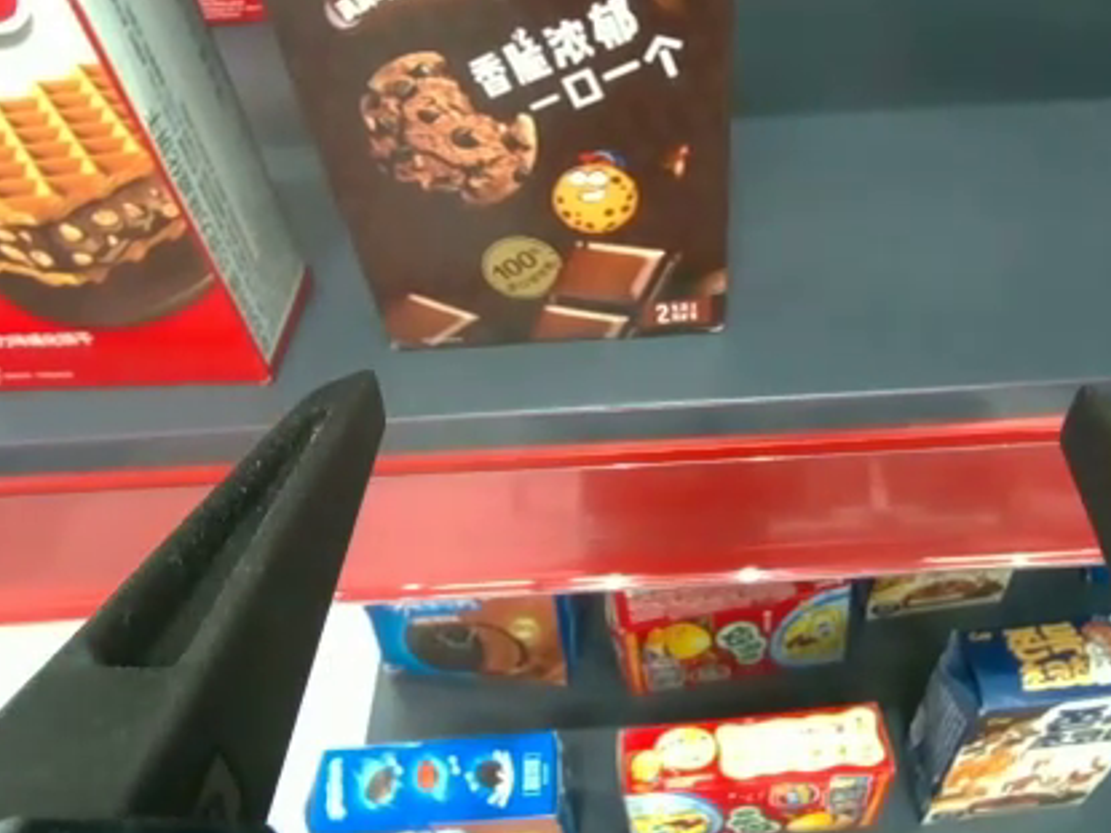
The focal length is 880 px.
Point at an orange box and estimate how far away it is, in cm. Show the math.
Location: (764, 775)
Edge pixels: (624, 791), (893, 762)
Span in the image = sqrt((893 - 624)**2 + (791 - 762)**2) = 271 px
Physical span ~ 13.9 cm
Depth = focal length * physical span / span in the image = 880 * 13.9 / 271 = 45.1 cm
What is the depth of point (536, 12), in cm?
16.4
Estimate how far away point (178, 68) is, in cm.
18.2
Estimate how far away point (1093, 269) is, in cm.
24.2
